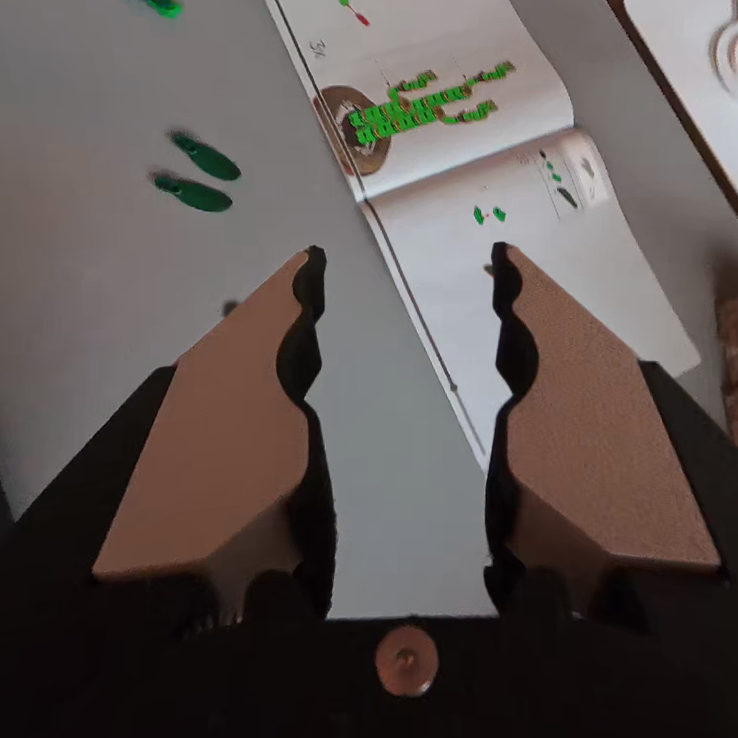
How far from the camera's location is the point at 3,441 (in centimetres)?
30.7

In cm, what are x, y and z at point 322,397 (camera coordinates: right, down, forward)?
(-2.5, 1.3, 32.3)

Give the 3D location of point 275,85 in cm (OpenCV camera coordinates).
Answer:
(-6.2, -19.5, 33.8)

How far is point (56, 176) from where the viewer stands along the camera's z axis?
1.052ft

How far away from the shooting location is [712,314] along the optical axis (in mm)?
350

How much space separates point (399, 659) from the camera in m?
0.057

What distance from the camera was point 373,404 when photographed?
1.068 feet

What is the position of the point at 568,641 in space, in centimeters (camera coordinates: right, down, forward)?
(2.0, 2.6, 5.4)

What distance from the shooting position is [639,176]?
35.5cm

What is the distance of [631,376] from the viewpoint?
0.285 feet

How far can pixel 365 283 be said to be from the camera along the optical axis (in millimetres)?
331

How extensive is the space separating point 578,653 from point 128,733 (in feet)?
0.136

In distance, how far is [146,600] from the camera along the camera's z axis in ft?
0.216
